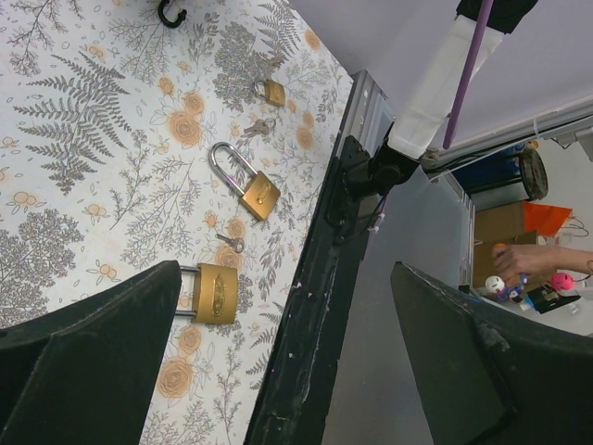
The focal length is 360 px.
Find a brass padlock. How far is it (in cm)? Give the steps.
Location: (217, 283)
Edge pixels: (205, 322), (210, 264)
Size in the image = sqrt((210 - 205)^2 + (322 - 264)^2) = 58 px
Physical size ≈ 6.4 cm
Depth = focal length * physical size / size in the image = 360 * 6.4 / 58 = 39.7 cm
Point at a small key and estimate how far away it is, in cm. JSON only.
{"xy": [237, 245], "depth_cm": 47.0}
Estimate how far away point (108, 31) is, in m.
0.407
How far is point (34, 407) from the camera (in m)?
0.066
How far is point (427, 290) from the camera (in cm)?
11.3
